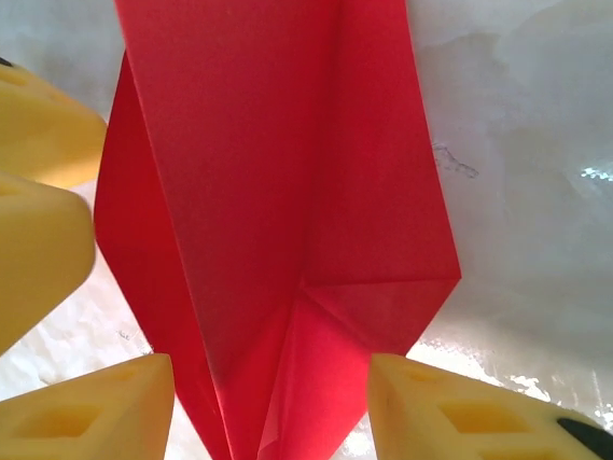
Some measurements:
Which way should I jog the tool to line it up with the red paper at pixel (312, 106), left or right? right
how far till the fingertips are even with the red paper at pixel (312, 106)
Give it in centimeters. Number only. 3.8
